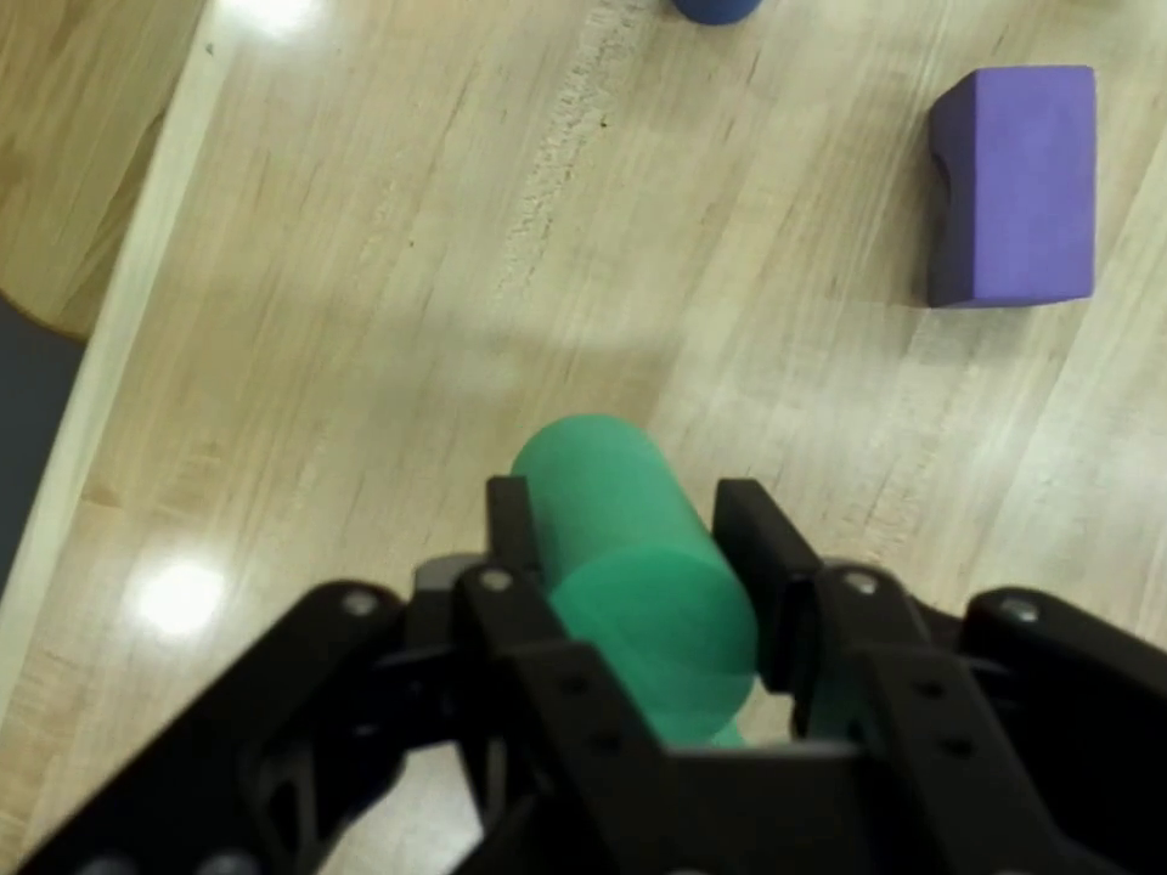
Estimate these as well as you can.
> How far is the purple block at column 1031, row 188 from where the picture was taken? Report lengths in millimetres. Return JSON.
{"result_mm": 295}
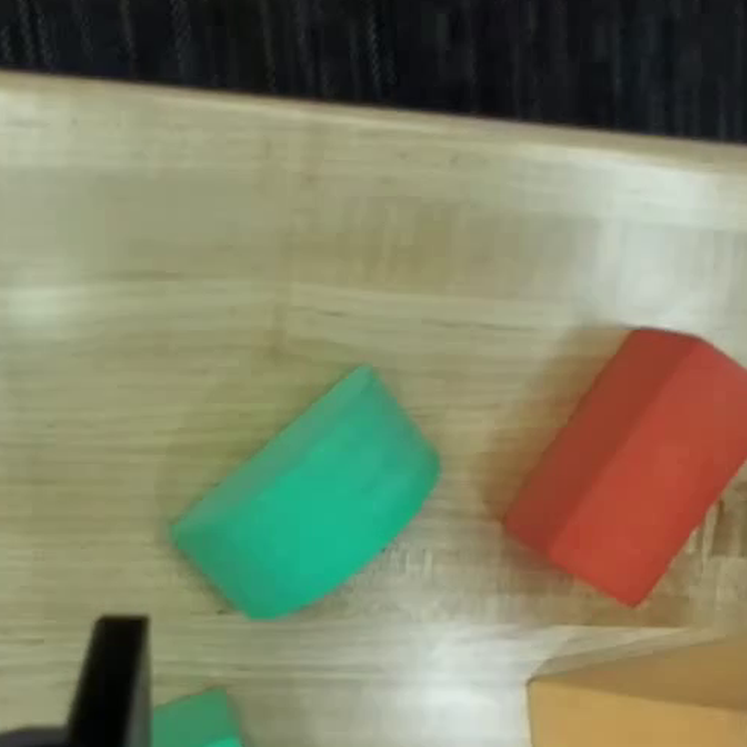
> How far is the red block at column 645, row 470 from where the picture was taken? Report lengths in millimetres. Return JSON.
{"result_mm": 323}
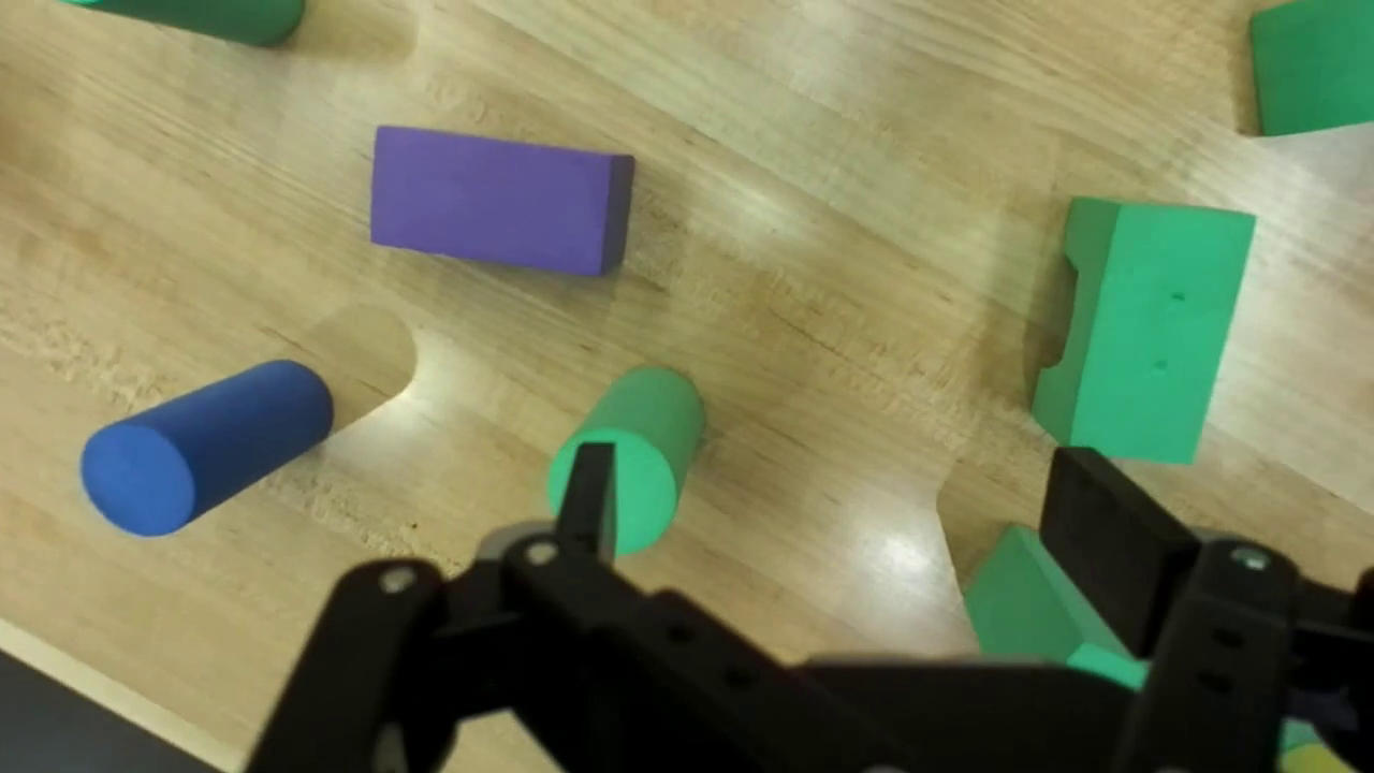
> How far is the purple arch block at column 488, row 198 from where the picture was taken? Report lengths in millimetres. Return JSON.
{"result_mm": 241}
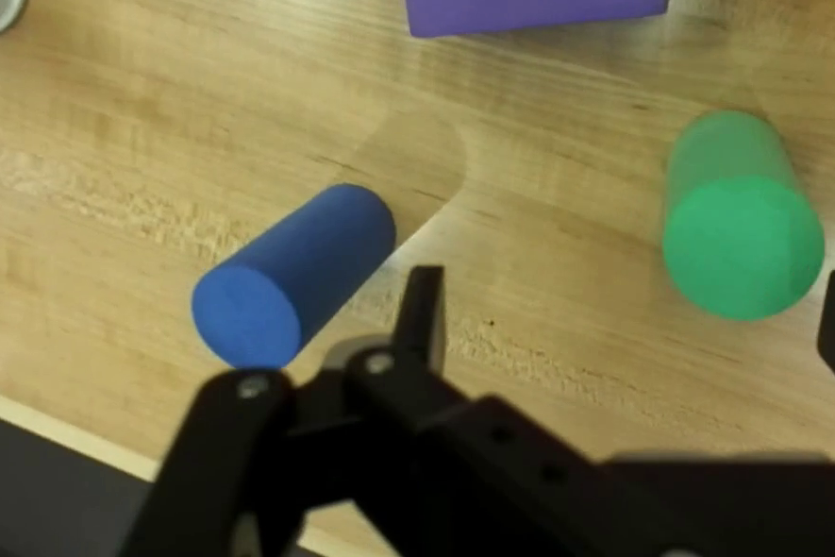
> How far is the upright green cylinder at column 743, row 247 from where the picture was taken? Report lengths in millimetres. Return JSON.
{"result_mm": 168}
